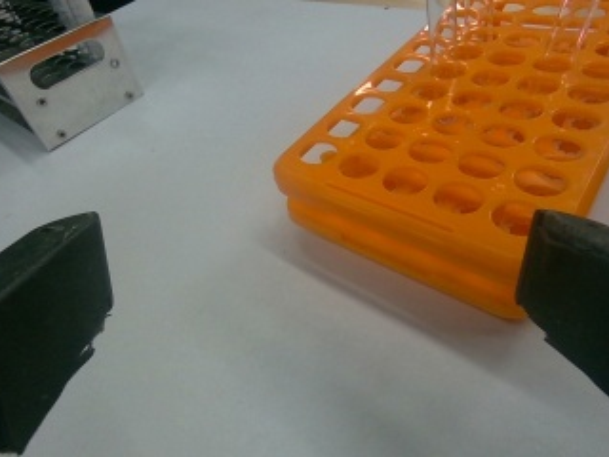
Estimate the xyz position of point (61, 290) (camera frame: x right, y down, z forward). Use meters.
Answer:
(-0.041, 0.011, 0.068)

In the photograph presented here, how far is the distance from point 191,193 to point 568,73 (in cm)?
21.9

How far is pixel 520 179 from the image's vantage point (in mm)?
166

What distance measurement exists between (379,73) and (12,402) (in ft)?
0.759

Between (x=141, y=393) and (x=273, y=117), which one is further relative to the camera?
(x=273, y=117)

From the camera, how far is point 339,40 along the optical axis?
1.289 ft

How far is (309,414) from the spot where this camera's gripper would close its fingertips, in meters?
0.083

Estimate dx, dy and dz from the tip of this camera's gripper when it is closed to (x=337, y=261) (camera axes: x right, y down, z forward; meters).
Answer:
(0.014, 0.010, 0.100)

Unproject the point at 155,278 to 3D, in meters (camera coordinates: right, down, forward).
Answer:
(-0.082, 0.028, 0.222)

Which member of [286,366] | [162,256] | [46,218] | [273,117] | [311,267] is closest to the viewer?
[286,366]

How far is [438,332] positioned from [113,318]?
0.520 feet

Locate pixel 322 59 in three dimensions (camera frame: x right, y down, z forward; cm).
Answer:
(1.6, -15.1, 37.2)

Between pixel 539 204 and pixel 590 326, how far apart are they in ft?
0.304

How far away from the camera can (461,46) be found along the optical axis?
0.246 m

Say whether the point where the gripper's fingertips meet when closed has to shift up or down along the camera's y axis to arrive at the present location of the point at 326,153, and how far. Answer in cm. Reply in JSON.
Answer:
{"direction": "up", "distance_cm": 4.2}

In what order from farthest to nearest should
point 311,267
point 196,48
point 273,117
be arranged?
point 196,48, point 273,117, point 311,267

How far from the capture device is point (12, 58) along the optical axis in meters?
0.292

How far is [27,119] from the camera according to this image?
314mm

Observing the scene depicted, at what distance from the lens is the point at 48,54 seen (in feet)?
1.011

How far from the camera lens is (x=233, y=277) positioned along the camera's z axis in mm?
216

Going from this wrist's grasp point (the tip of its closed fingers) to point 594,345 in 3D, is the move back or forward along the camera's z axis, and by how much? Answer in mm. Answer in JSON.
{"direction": "back", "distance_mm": 41}

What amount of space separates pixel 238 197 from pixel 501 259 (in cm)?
16.1

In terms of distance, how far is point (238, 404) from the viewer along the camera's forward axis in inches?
6.63

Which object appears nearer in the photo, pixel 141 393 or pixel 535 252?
pixel 535 252

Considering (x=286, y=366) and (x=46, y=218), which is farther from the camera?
(x=46, y=218)

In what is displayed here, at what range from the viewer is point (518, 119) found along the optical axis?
7.54 inches

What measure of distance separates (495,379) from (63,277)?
0.155 metres
